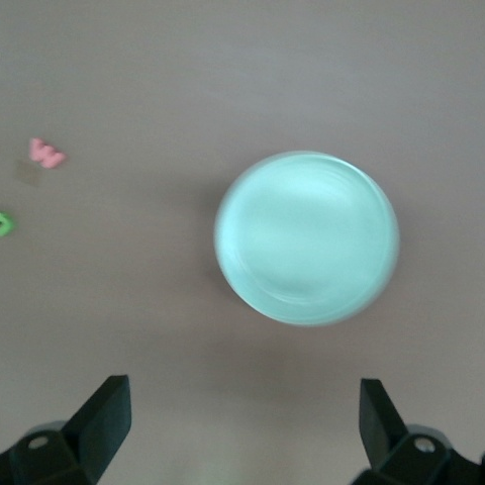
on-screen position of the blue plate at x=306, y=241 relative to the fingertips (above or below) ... above
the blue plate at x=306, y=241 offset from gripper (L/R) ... 0.052 metres to the right
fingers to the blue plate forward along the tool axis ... 0.303 metres
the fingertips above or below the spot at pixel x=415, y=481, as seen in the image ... above
